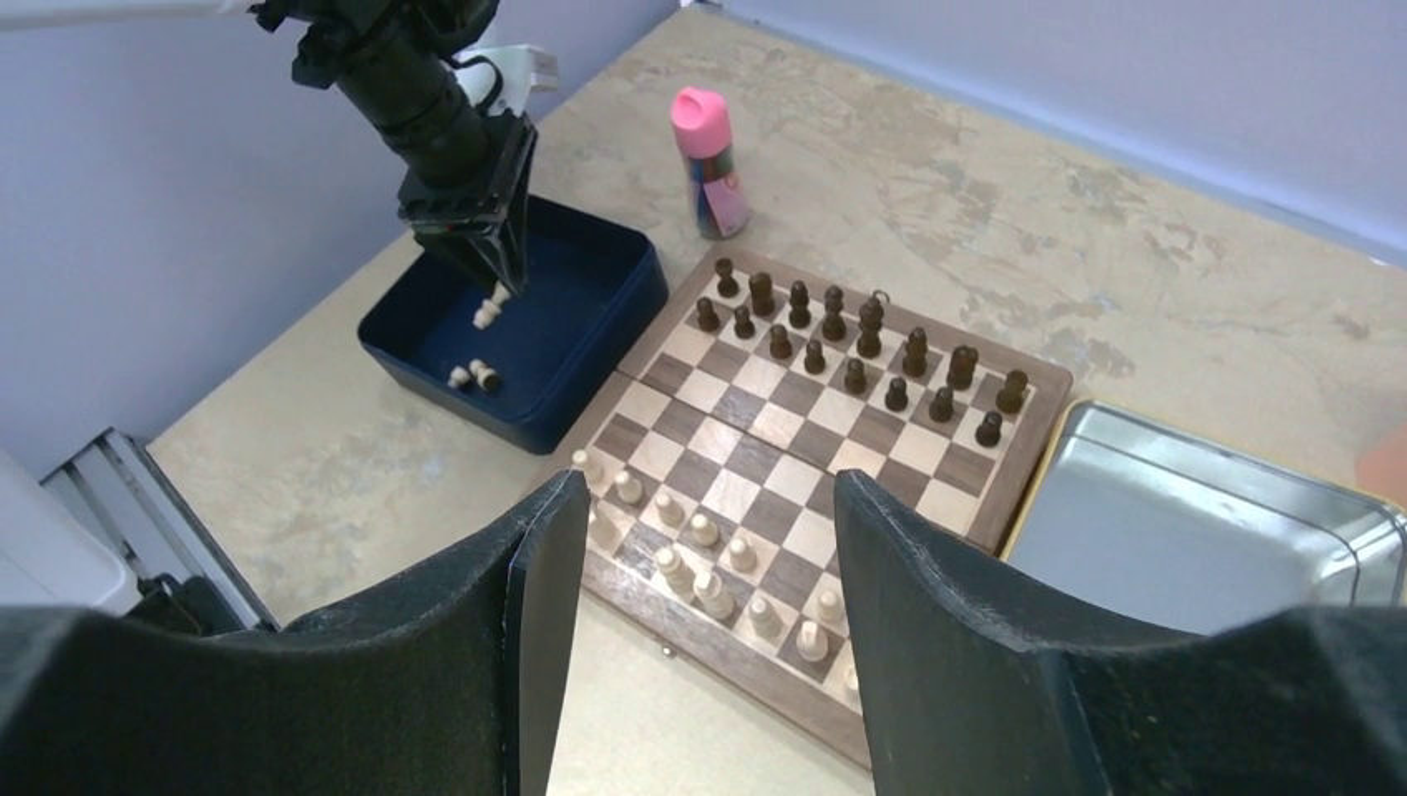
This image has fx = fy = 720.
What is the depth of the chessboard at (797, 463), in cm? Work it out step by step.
Physical span ≈ 28.7 cm
Edges: (685, 652), (894, 303)
Span in pixels = √((894 - 685)² + (652 - 303)²) = 407 px
Depth = focal length × physical span / span in pixels = 720 × 28.7 / 407 = 50.8 cm
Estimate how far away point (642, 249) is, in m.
0.573
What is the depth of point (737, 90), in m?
0.722
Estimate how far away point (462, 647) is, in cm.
7.6
